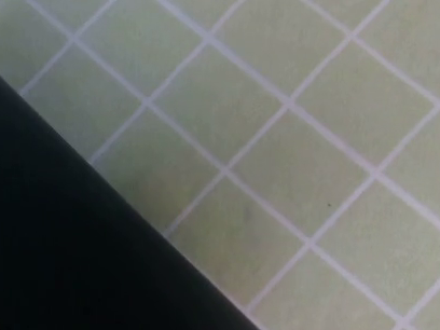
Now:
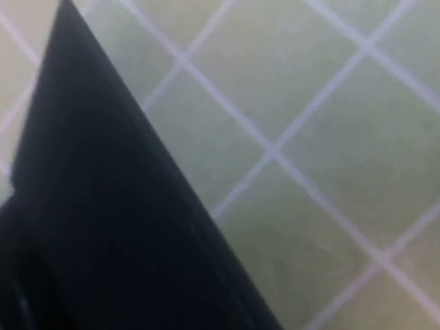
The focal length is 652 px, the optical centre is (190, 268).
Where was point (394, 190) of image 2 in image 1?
[166, 191]
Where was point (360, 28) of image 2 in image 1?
[140, 90]
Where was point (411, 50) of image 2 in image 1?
[172, 106]
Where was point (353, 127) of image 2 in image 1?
[138, 152]
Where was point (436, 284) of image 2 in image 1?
[194, 248]
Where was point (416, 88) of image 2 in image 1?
[177, 129]
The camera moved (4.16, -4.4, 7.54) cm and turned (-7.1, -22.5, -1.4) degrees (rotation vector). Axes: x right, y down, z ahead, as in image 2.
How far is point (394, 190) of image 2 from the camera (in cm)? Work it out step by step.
Same point in image 1: (166, 191)
Lens distortion: small
Without the rotation = (166, 191) rotated by (7.1, 22.5, 1.4) degrees = (439, 101)
Shift in y = 101 - 190 = -89 px
Pixels from centre = 101 - 268 = -167 px
Depth = (focal length · move down - pixels from centre · move ahead) / shift = (652 · (-4.4) - (-167) · 7.54) / (-89) = (-2868.8 - (-1259.18)) / (-89) = -1609.62 / (-89) = 18.1 cm
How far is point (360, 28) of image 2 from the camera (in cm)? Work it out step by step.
Same point in image 1: (140, 90)
Lens distortion: small
Without the rotation = (140, 90) rotated by (7.1, 22.5, 1.4) degrees = (413, -11)
Shift in x = 413 - 360 = 53 px
Pixels from centre = 413 - 190 = 223 px
Depth = (focal length · move right - pixels from centre · move ahead) / shift = (652 · 4.16 - 223 · 7.54) / 53 = (2712.32 - 1681.42) / 53 = 1030.9 / 53 = 19.5 cm
